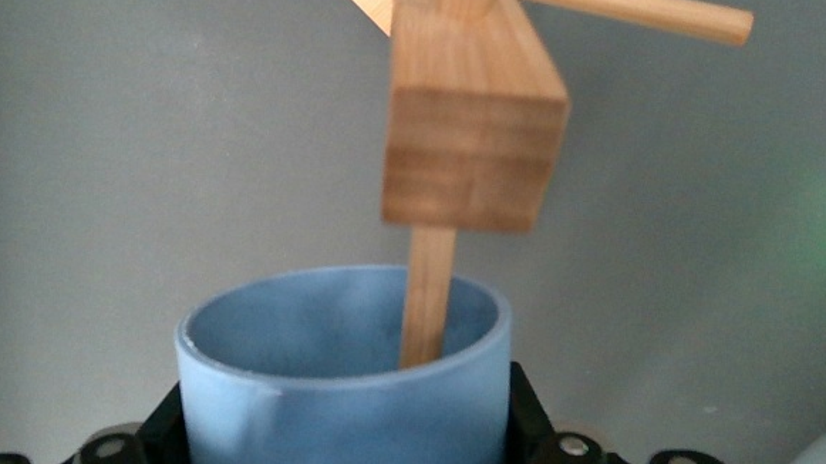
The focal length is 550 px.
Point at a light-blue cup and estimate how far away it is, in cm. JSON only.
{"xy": [316, 437], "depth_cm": 9.4}
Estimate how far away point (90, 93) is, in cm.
45.6
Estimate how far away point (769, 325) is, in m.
0.589
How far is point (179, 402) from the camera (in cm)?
12.9
